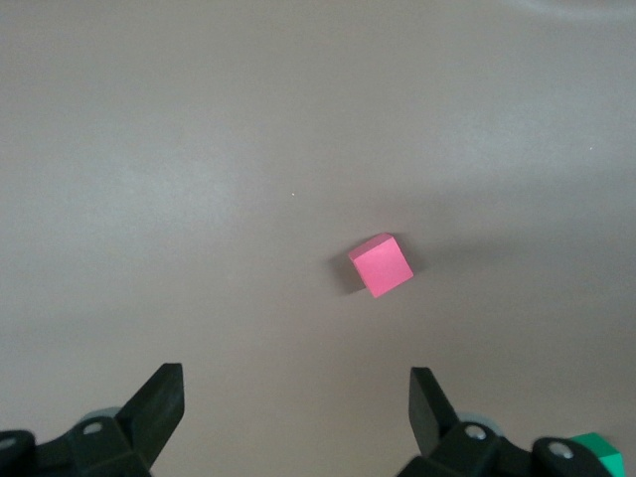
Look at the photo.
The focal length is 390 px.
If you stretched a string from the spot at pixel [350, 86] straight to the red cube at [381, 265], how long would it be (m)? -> 0.247 metres
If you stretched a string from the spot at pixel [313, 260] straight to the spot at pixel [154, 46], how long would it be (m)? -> 0.360 metres
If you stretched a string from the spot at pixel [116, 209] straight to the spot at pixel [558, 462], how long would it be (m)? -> 0.566 metres
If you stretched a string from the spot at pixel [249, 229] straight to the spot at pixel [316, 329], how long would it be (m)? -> 0.175 metres
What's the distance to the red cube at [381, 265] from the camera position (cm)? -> 49.7 centimetres
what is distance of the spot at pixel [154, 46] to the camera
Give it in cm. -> 50.9 centimetres
